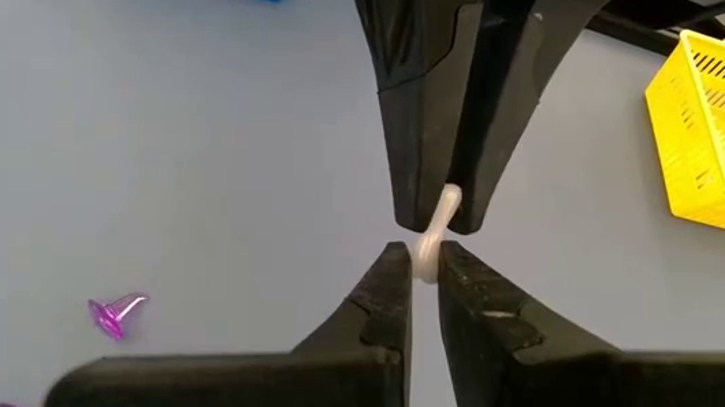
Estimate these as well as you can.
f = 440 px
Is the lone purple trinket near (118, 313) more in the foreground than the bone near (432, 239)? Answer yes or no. no
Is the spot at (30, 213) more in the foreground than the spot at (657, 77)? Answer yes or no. yes
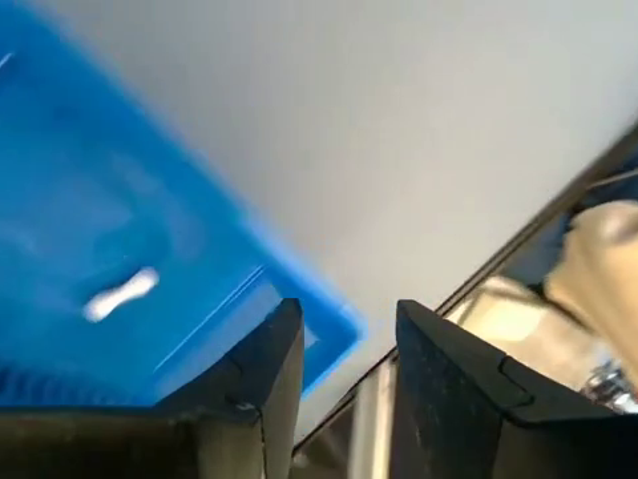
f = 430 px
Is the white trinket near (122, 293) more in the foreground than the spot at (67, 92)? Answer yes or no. no
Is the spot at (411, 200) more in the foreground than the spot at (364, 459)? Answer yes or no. yes
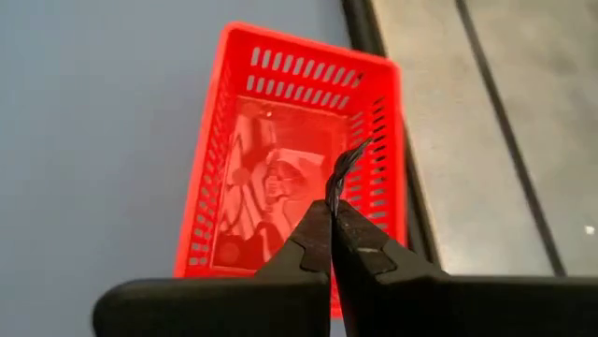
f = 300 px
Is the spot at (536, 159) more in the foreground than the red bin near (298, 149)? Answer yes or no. no
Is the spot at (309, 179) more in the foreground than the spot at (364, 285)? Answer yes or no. no
